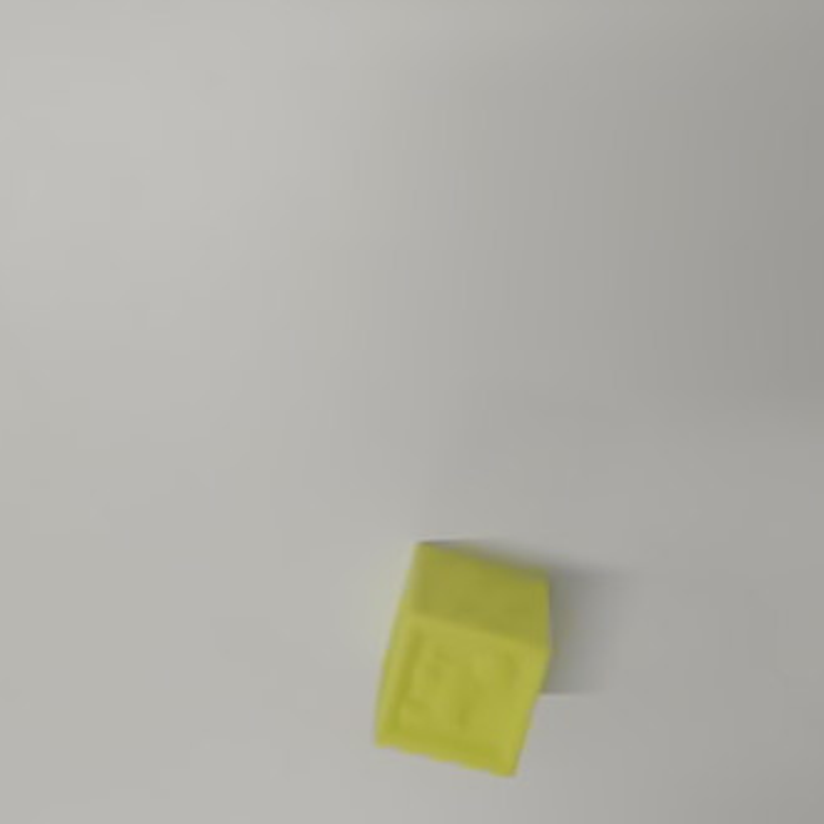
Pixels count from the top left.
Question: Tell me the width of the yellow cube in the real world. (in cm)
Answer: ~5.8 cm.

